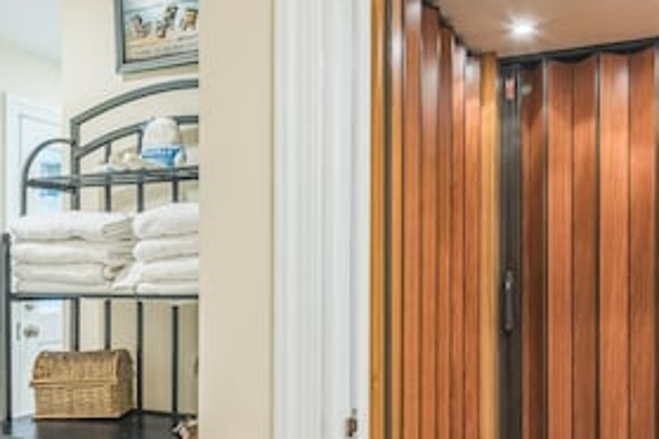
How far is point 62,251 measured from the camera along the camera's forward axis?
2167mm

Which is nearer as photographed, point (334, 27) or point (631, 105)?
point (334, 27)

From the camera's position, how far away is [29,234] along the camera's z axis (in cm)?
221

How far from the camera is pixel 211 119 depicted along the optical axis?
152 centimetres

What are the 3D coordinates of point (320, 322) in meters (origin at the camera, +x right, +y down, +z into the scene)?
(-0.02, 0.21, 1.37)

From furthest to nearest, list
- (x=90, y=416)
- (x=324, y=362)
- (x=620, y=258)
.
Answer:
(x=620, y=258), (x=90, y=416), (x=324, y=362)

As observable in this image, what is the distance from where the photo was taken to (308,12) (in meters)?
1.41

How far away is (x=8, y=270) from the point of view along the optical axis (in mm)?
2270

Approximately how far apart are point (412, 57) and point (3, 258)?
1.48 m

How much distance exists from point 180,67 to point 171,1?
0.82 ft

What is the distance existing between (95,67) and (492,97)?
1513mm

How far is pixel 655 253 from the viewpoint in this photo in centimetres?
251

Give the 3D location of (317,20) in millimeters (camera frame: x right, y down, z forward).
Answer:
(-24, -393, 1411)

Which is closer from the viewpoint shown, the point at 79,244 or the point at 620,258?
the point at 79,244

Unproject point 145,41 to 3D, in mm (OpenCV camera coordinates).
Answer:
(-657, -627, 2516)

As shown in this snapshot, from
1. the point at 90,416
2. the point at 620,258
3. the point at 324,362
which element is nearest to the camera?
the point at 324,362

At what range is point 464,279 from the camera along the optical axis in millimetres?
2389

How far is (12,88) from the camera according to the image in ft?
12.7

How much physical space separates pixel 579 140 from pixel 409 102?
1.14 m

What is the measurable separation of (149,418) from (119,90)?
1.20 m

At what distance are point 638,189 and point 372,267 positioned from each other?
1.50 metres

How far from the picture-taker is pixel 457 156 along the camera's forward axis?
2354mm
